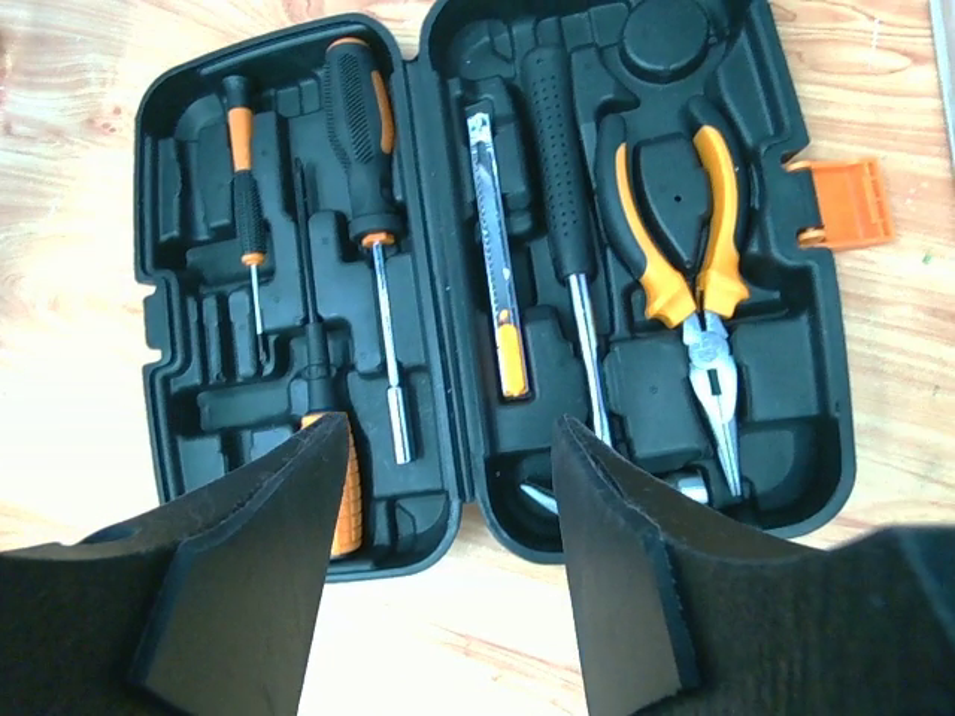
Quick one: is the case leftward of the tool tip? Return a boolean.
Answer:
false
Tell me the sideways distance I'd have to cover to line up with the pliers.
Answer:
Roughly 0.105 metres right for the pliers.
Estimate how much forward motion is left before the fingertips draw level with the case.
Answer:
Still 0.174 metres.
